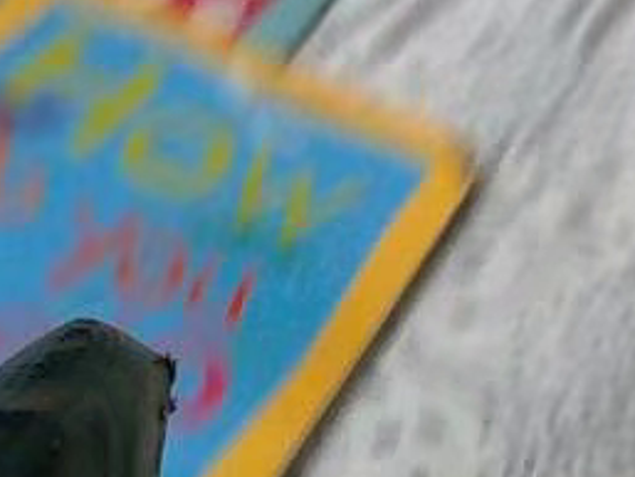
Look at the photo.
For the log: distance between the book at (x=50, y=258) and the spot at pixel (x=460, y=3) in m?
Approximately 0.187m.
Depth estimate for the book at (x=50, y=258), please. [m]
Approximately 0.262m.
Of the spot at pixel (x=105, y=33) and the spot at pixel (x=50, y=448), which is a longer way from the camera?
The spot at pixel (x=105, y=33).
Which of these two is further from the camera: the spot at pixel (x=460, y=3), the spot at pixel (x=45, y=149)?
The spot at pixel (x=460, y=3).
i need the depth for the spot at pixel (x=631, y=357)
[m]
Approximately 0.265m.
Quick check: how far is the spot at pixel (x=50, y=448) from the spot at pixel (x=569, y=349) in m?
Approximately 0.214m.
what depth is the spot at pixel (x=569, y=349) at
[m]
Approximately 0.266m.
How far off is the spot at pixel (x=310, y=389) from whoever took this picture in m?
Approximately 0.245m.
